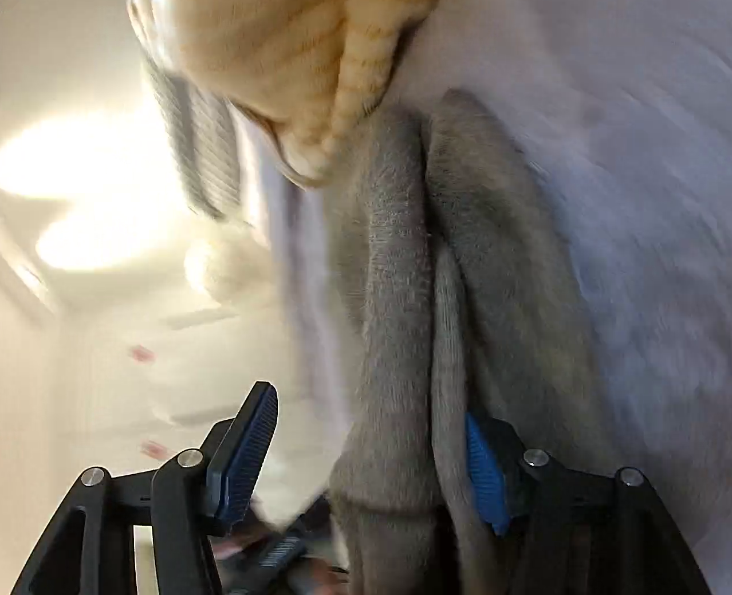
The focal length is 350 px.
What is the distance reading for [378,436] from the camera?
9.4 centimetres

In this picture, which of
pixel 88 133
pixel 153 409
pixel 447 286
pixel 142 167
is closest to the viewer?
pixel 447 286

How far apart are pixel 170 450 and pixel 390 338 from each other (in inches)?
101.92

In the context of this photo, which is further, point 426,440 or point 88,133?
point 88,133

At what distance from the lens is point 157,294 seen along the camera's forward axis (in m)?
2.62

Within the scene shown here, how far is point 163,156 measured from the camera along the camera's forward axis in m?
1.58

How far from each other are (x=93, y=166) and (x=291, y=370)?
6.249ft

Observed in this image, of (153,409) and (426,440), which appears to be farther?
(153,409)

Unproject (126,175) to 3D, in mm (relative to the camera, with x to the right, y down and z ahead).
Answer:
(-1369, -700, 1595)

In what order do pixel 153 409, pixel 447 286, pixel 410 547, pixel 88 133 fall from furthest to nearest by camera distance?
pixel 153 409, pixel 88 133, pixel 447 286, pixel 410 547

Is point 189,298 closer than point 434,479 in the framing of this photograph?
No

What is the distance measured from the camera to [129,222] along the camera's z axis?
1899 mm

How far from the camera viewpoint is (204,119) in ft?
4.70

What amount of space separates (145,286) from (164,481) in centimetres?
294.6

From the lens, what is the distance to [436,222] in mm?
119

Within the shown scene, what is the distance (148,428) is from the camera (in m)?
2.09

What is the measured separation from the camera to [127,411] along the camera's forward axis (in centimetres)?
210.9

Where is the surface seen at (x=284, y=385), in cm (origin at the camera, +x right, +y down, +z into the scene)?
(-57.4, 62.2, 241.4)

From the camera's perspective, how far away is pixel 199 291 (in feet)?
8.13

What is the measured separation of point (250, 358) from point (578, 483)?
2619 millimetres

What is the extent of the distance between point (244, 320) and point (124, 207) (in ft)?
4.12

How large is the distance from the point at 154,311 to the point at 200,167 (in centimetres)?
146.4

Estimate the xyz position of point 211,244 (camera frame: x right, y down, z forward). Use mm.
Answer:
(-1098, -378, 2322)
